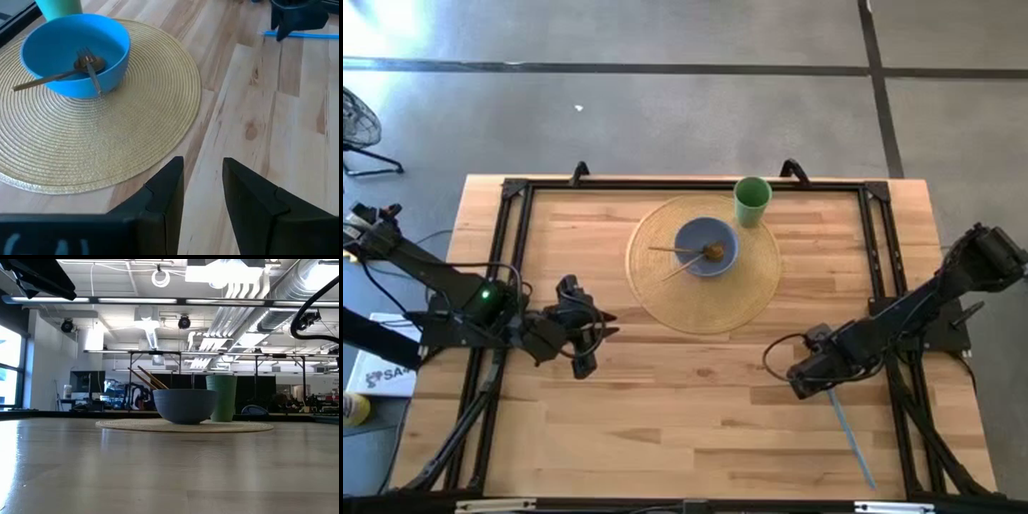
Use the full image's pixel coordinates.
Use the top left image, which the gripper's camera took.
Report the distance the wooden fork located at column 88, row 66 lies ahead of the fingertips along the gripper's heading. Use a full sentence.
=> The fingertips would come level with the wooden fork located at column 88, row 66 after a forward move of 22.4 centimetres.
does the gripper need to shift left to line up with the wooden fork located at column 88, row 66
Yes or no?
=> yes
